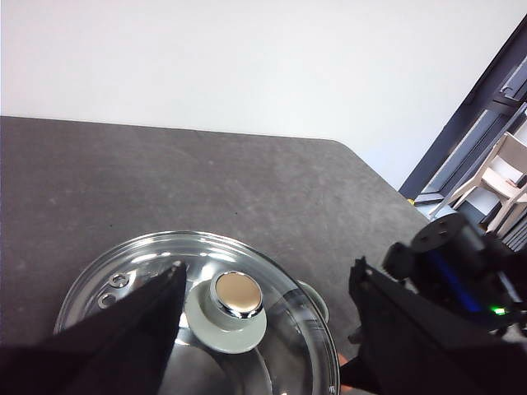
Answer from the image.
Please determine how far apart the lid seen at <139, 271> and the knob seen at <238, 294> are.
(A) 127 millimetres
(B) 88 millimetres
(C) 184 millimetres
A
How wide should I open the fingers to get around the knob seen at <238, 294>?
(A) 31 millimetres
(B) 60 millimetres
B
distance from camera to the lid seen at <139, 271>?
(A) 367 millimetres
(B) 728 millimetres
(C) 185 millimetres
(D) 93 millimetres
A
